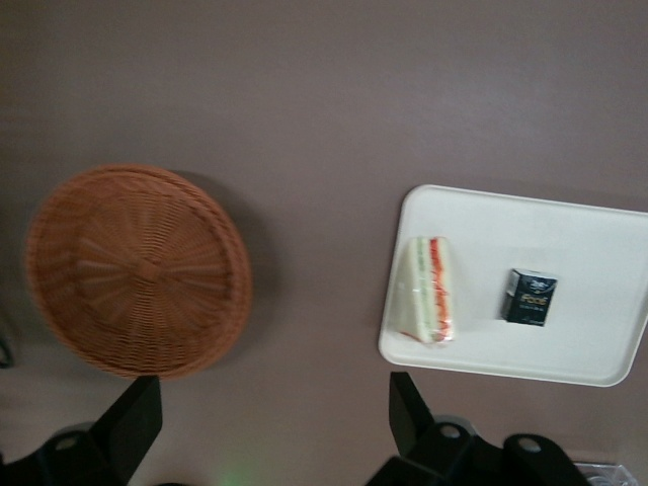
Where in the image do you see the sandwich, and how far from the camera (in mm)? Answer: [427, 291], 557 mm
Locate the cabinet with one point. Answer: I can't find the cabinet in this picture.
